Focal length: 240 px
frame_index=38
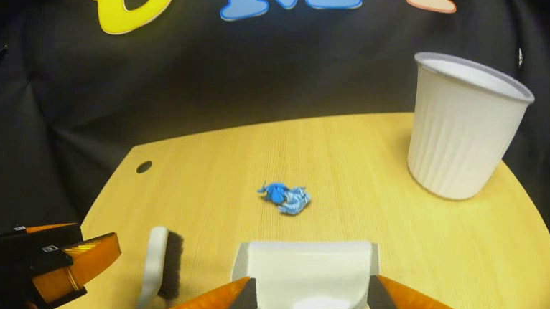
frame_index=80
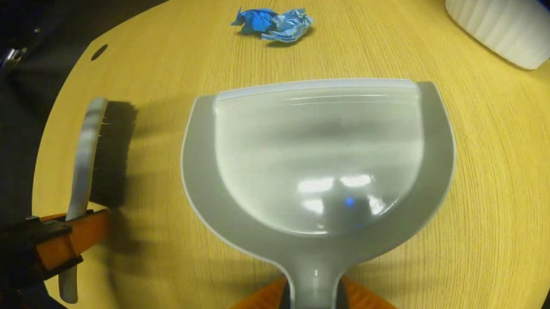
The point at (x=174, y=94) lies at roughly 24.8 centimetres from the camera.
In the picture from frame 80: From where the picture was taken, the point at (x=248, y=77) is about 22.9 centimetres away.
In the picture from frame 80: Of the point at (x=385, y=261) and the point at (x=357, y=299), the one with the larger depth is the point at (x=385, y=261).
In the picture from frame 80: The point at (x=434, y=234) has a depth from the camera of 13.7 centimetres.
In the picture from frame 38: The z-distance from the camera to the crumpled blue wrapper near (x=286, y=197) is 32.4 centimetres.
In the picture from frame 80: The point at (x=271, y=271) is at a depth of 15.7 centimetres.
